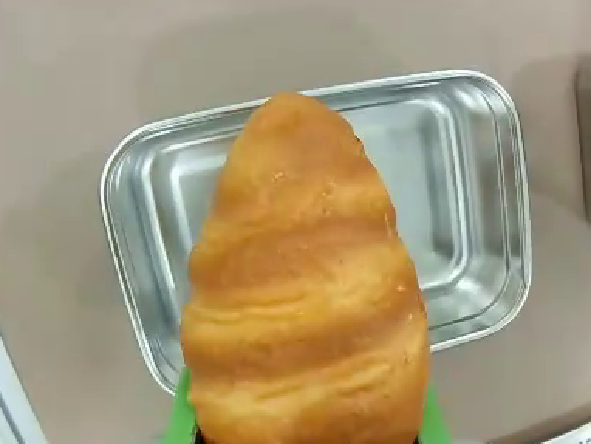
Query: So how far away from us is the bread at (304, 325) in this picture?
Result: 10.5 cm
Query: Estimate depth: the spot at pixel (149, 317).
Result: 24.4 cm
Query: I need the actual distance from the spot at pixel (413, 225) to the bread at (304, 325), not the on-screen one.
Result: 20.2 cm
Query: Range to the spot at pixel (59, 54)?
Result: 25.4 cm
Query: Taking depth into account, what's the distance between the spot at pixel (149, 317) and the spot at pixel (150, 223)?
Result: 4.8 cm
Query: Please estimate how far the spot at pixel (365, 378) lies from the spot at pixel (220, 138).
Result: 17.9 cm
